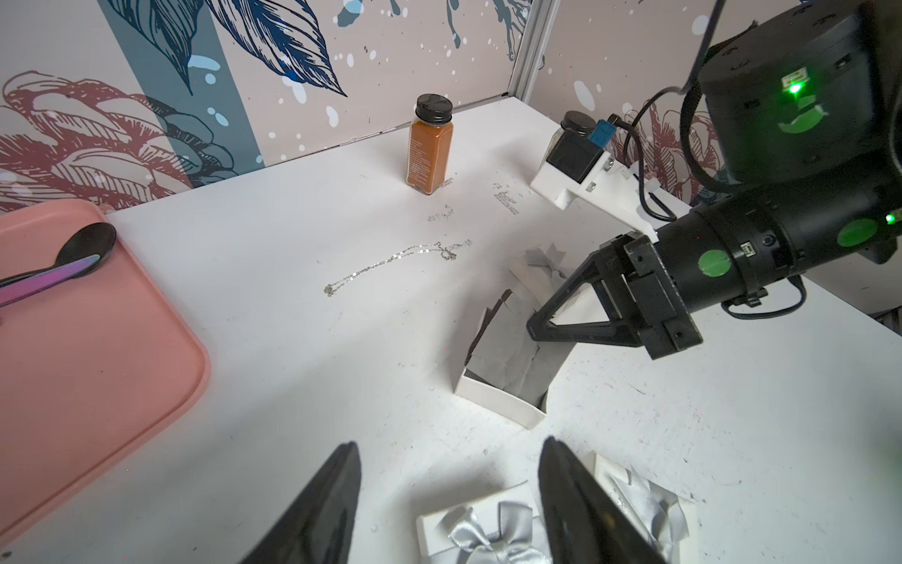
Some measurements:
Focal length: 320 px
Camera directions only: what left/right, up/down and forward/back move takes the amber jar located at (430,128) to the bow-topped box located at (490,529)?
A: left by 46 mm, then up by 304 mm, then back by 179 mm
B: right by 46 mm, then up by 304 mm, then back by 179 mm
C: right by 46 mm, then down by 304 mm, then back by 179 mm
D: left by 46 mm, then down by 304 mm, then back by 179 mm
C
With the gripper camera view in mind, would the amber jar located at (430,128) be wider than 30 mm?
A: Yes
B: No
A
